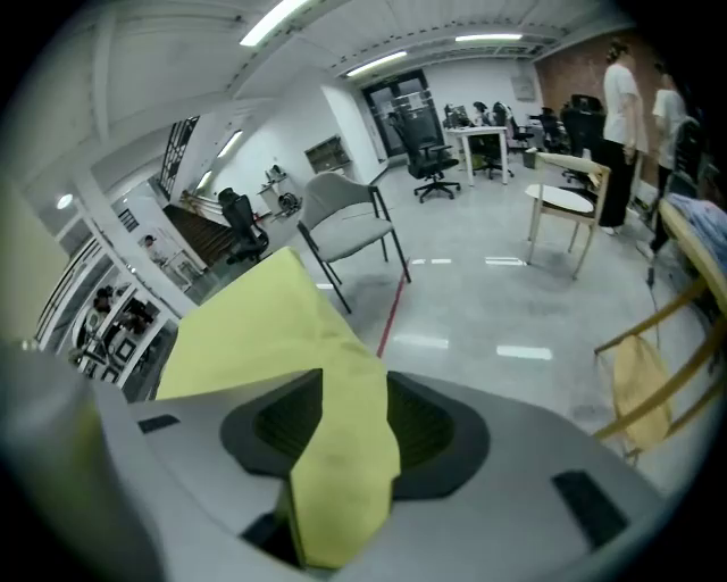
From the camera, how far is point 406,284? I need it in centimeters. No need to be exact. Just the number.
115
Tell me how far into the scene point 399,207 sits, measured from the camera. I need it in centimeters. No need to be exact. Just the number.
213
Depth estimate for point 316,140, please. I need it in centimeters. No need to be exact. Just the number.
283
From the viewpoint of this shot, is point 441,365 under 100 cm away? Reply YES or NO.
YES
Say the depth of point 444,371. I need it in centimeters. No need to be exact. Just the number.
69
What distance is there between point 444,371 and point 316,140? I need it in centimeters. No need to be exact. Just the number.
425
